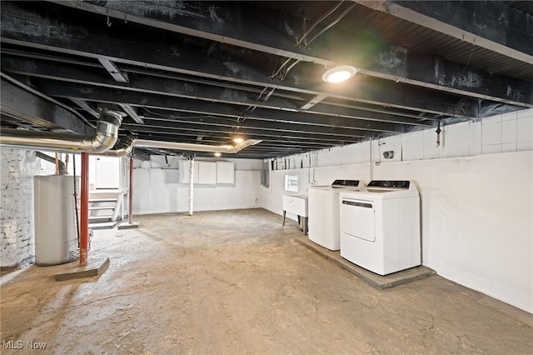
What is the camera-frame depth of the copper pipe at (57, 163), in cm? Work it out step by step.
Edges: (57, 152), (57, 174)
True span across the line of sight ≈ 35.8 cm
Apparent span = 174 - 152 = 22 px
Focal length ≈ 210 px
Distance = focal length × true span / apparent span = 210 × 35.8 / 22 = 341.7 cm
